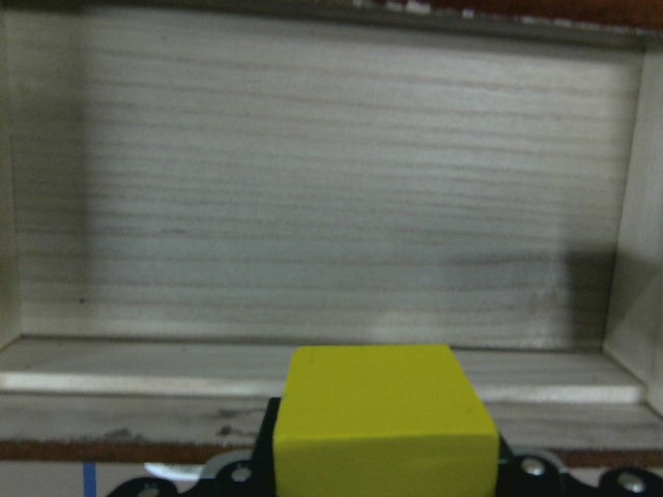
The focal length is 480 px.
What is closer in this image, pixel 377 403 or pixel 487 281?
pixel 377 403

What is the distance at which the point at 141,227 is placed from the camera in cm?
22.7

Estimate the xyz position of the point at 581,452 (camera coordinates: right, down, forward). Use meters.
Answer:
(0.101, 0.084, 0.195)

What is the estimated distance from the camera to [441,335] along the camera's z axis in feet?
0.804

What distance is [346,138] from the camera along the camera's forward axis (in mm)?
225

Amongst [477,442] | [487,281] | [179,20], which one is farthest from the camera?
[487,281]

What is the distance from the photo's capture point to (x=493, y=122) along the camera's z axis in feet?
0.751

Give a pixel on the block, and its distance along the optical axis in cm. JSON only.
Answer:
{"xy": [383, 419], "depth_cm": 11.7}

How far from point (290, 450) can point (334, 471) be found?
0.038 ft

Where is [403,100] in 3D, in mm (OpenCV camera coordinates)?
(31, -69, 224)

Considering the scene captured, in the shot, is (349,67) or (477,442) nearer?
(477,442)

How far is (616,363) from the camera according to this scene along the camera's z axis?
9.55 inches

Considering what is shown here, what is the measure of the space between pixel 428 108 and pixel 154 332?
6.73 inches

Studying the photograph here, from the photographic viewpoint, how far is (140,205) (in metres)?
0.225

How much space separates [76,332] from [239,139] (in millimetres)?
124

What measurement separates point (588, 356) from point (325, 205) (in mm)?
157

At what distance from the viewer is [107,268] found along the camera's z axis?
0.751 feet

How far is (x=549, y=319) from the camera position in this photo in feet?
0.810
